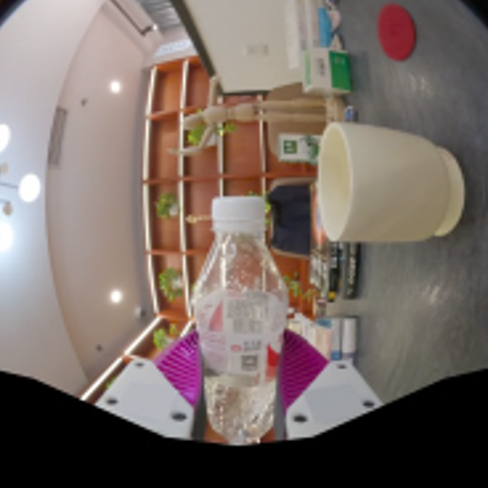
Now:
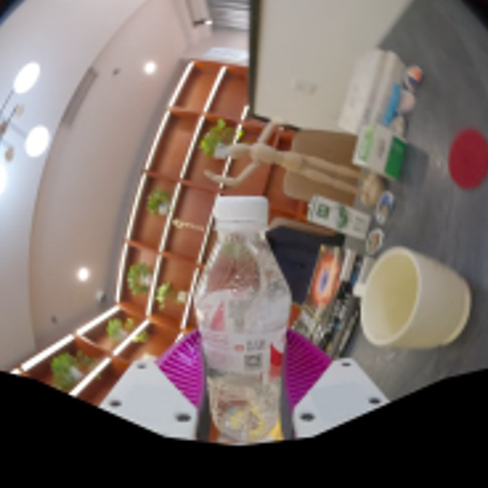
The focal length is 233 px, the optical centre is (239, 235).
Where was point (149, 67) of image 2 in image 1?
[115, 86]
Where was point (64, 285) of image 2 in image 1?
[101, 312]
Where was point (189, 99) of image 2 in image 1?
[164, 101]
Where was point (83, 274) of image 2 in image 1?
[116, 296]
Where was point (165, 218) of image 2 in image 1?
[178, 219]
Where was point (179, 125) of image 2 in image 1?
[163, 129]
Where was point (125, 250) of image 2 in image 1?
[150, 261]
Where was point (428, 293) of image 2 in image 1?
[366, 148]
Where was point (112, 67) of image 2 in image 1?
[79, 99]
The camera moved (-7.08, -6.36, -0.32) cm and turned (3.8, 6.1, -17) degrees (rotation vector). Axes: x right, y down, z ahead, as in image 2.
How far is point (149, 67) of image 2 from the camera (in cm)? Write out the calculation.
Match in image 1: (115, 86)
Lens distortion: too large to triangulate
Estimated depth ≈ 181.8 cm
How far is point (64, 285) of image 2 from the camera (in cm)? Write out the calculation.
Match in image 1: (101, 312)
Lens distortion: too large to triangulate
Estimated depth ≈ 168.7 cm
